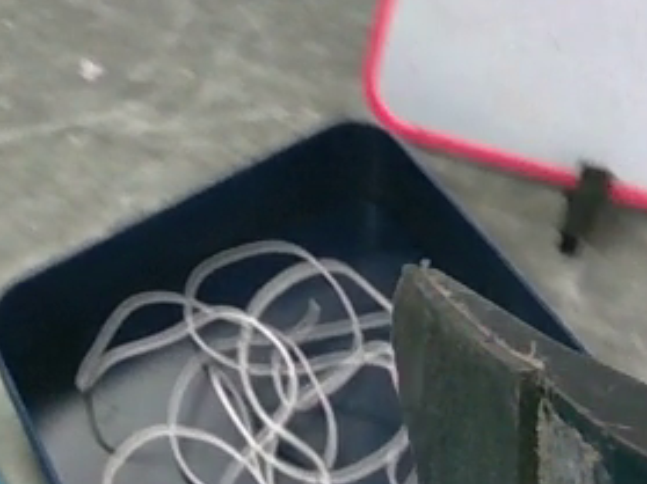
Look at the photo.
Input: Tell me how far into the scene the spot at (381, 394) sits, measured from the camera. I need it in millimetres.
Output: 417
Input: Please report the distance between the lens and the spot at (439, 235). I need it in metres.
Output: 0.426
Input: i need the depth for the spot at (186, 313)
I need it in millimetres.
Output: 430
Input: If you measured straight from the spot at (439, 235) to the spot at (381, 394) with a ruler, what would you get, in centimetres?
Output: 6.9
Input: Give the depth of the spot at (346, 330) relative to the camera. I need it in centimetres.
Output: 43.1
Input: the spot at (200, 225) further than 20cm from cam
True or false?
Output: true
